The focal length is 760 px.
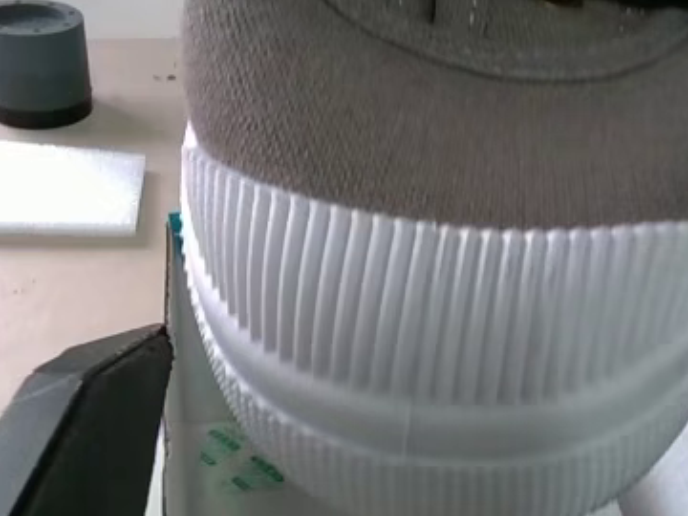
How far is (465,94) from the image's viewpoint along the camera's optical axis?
0.076 m

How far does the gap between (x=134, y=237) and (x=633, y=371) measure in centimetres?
33.4

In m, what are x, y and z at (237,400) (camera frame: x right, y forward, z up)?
(-0.013, 0.094, -0.018)

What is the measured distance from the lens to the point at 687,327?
0.263ft

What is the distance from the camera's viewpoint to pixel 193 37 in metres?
0.083

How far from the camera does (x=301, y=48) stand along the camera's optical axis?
0.076 metres

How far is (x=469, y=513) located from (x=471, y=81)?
4.7 cm

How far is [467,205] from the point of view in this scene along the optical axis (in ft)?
0.235

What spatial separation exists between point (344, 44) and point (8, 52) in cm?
44.4

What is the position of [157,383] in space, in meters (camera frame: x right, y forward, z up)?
(-0.023, 0.092, -0.015)

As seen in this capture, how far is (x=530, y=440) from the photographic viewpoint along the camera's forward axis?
78 mm

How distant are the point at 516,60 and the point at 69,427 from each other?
0.187 ft

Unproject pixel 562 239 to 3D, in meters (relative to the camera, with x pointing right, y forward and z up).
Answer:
(0.021, 0.070, 0.002)

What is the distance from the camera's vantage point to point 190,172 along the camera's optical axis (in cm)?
8.8

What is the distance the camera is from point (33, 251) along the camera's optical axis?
1.203 feet

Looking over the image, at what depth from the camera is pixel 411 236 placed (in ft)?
0.235

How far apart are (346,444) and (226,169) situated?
0.108 ft
